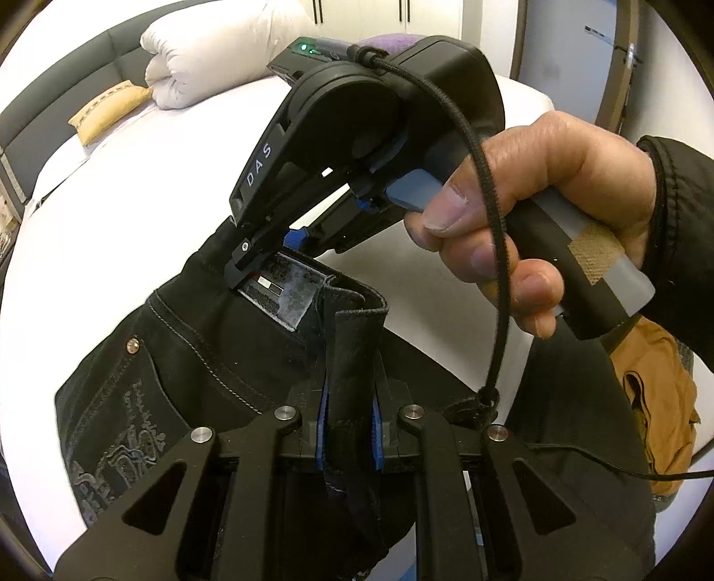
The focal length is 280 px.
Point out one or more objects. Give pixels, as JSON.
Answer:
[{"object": "yellow pillow", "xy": [107, 112]}, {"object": "white bed", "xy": [112, 215]}, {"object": "orange garment", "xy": [656, 402]}, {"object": "rolled white duvet", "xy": [219, 49]}, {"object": "inner label", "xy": [286, 291]}]

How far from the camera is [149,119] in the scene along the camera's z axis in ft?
2.015
